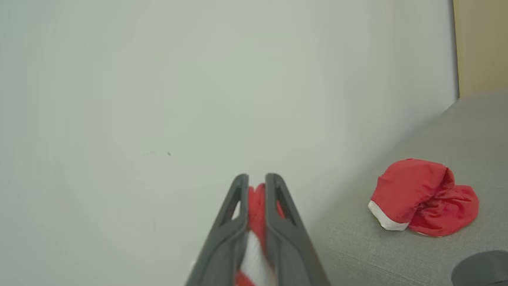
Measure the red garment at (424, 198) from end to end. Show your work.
True span ≈ 13.0 cm
Opposite edges: (420, 232), (430, 161)
Apparent span = sqrt((430 - 420)^2 + (232 - 161)^2) = 72 px
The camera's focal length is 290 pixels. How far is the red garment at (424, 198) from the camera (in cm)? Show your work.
Depth = focal length * true span / apparent span = 290 * 13.0 / 72 = 52.4 cm
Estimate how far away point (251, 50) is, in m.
0.661
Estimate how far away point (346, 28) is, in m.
0.846
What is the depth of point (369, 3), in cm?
89.7
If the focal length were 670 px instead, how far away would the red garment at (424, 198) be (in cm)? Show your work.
Depth = focal length * true span / apparent span = 670 * 13.0 / 72 = 121.0 cm
